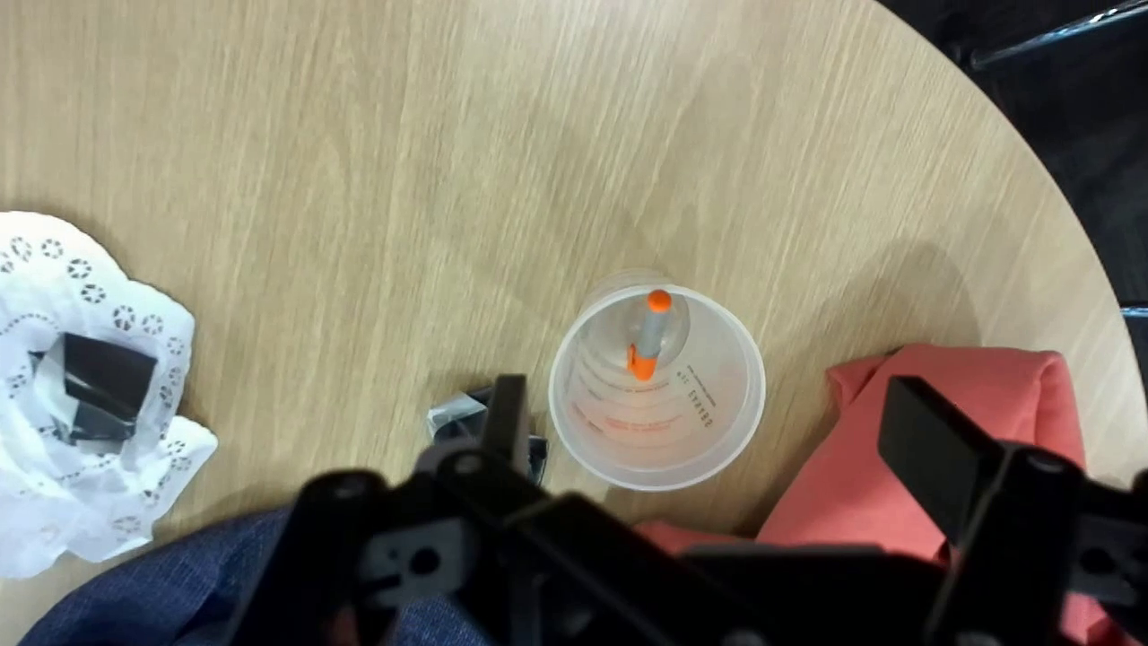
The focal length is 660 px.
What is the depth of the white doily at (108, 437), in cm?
38.2
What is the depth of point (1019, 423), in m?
0.321
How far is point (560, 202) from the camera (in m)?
0.363
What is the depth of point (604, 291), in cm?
33.9
